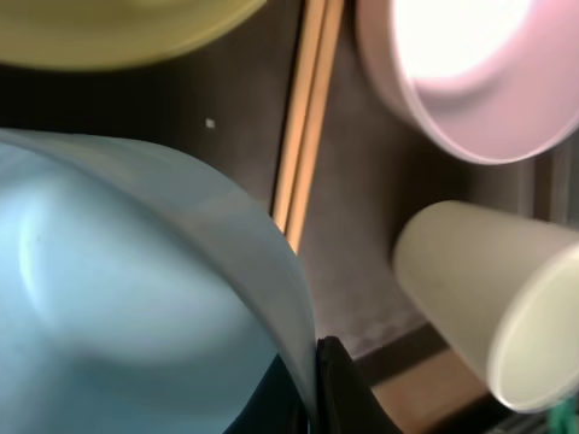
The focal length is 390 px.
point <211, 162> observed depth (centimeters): 16.5
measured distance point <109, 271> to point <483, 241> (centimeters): 14.8
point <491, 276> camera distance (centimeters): 14.8
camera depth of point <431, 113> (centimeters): 18.4
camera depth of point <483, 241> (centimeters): 16.2
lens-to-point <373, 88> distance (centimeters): 17.9
